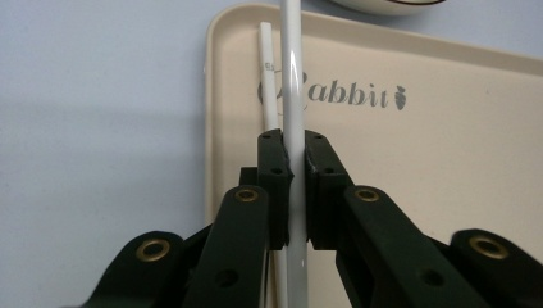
**As seen in the photo, which lies farther from the camera: the white chopstick near (292, 63) or the beige tray near (415, 179)?
a. the white chopstick
b. the beige tray**
b

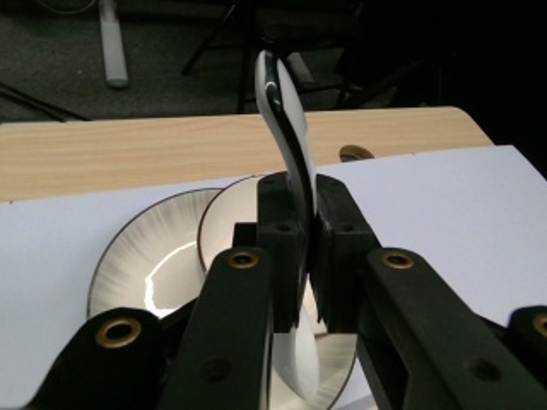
**As seen in the photo, which lies farther from the camera: pixel (320, 76) or the spoon near (288, 128)?
a. pixel (320, 76)
b. the spoon near (288, 128)**
a

